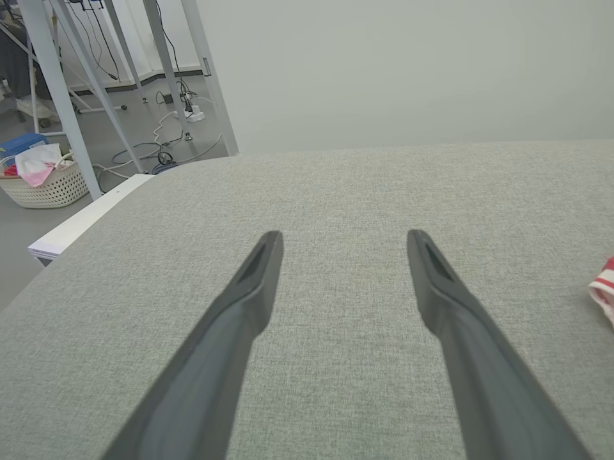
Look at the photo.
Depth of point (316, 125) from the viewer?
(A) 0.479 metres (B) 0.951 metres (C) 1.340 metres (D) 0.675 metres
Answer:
D
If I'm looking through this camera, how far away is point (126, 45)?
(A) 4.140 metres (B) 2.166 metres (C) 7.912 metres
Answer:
B
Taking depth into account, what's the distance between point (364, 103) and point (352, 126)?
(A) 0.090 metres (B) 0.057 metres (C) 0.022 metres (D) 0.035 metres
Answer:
B
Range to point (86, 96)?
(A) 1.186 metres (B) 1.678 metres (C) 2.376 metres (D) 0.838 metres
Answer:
C
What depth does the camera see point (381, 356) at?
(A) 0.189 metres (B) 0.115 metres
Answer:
A
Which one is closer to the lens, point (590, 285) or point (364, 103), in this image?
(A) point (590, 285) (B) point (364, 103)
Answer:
A
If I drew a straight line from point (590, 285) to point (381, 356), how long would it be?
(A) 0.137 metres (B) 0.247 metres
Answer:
A
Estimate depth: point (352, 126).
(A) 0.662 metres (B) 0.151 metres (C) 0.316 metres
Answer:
A
